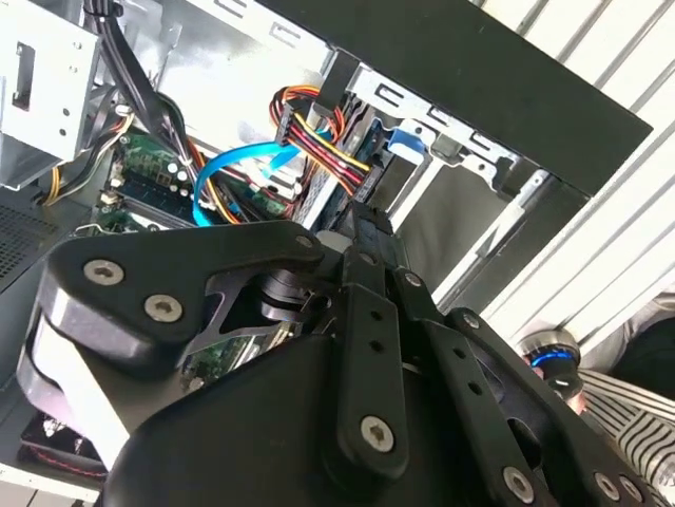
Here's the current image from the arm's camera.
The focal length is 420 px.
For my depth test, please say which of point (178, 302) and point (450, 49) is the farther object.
point (450, 49)
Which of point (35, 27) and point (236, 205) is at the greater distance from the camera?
point (236, 205)
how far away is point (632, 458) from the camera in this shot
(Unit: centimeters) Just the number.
70.5
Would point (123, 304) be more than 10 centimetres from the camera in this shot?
No.
